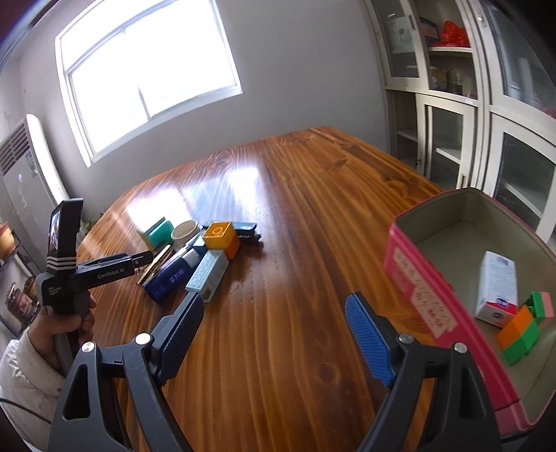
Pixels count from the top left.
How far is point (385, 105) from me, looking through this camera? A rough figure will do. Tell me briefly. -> The range from the camera to point (385, 105) is 115 centimeters.
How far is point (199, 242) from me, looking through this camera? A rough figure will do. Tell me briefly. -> The range from the camera to point (199, 242) is 27 centimeters.
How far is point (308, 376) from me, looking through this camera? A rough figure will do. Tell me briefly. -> The range from the camera to point (308, 376) is 15 centimeters.
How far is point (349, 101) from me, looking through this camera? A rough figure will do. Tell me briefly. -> The range from the camera to point (349, 101) is 115 centimeters.
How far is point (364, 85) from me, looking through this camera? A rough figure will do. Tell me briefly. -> The range from the camera to point (364, 85) is 108 centimeters.
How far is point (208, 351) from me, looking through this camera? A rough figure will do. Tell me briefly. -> The range from the camera to point (208, 351) is 18 centimeters.
